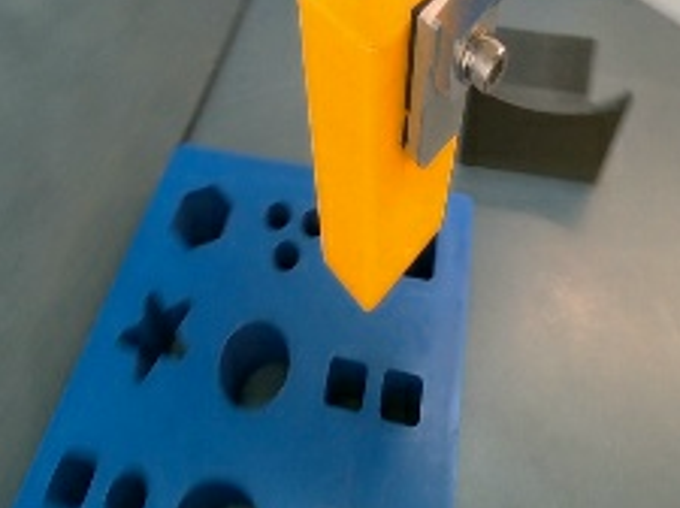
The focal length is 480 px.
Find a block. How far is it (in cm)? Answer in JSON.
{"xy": [379, 210], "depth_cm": 15.5}
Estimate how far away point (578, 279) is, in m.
0.361
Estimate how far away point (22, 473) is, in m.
0.294
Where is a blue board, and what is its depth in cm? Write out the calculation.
Pixel: (228, 415)
Endpoints: (79, 365), (456, 390)
Size in pixels = √((456 - 79)² + (390 - 365)²) = 378 px
Physical size ≈ 22.6 cm
Distance from the camera = focal length · physical size / size in pixels = 480 · 22.6 / 378 = 28.7 cm
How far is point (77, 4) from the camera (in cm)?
33.7
